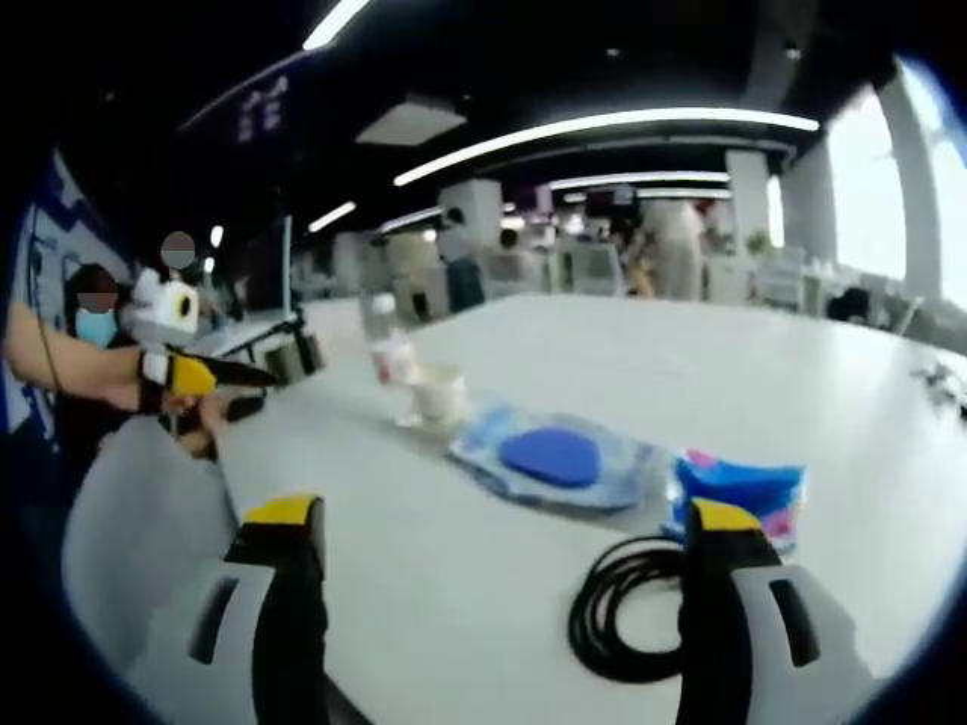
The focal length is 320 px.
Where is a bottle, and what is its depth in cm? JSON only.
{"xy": [390, 346], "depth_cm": 38.7}
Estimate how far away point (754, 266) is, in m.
2.140
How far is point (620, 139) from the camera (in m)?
3.766
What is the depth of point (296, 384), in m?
0.629
